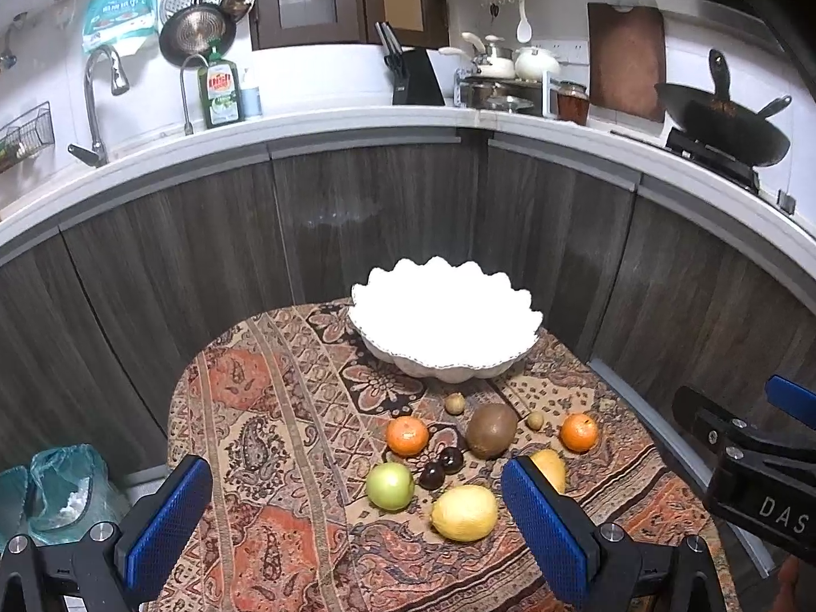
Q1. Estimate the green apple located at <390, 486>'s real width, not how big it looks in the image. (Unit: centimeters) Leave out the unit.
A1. 4.7

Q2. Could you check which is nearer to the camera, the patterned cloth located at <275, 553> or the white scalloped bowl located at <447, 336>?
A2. patterned cloth

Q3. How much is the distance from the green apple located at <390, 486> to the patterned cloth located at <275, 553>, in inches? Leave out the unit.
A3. 5.1

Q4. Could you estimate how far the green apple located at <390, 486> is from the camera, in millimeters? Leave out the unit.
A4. 314

